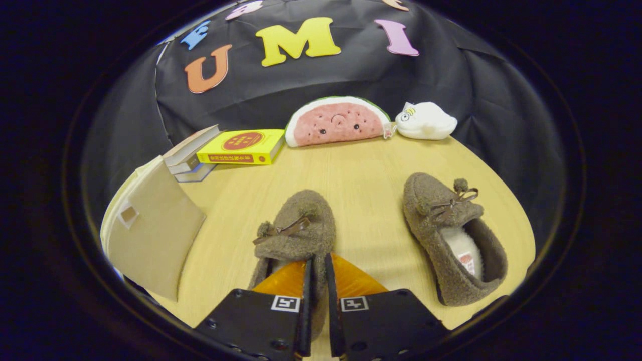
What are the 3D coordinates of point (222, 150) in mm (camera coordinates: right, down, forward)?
(-305, -109, 398)

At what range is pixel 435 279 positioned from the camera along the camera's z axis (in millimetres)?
121

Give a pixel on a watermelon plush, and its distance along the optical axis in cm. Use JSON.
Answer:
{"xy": [336, 123], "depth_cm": 40.0}

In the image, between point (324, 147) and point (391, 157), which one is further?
point (324, 147)

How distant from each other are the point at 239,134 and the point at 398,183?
1.735 ft

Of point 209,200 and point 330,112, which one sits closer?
point 209,200

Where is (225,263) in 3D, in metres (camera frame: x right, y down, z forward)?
(-0.137, 0.128, 0.162)

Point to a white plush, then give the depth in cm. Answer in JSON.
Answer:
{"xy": [425, 121], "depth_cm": 36.7}

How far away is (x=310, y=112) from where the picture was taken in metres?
0.395

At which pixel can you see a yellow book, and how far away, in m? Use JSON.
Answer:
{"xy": [243, 146], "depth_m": 0.415}

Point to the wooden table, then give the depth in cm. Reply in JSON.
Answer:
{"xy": [361, 171], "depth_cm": 34.1}

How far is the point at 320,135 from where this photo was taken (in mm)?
423

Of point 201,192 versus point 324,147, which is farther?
point 324,147

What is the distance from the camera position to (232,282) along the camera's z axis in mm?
137

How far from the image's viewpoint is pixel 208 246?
18.5 cm

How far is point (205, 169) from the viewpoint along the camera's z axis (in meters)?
0.411

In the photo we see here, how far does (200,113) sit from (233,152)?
0.622 metres

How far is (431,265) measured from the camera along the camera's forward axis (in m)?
0.141

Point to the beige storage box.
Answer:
(150,230)

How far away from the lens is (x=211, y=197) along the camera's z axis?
0.982 feet

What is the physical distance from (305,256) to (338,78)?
727 millimetres

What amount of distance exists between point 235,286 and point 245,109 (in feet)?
2.631
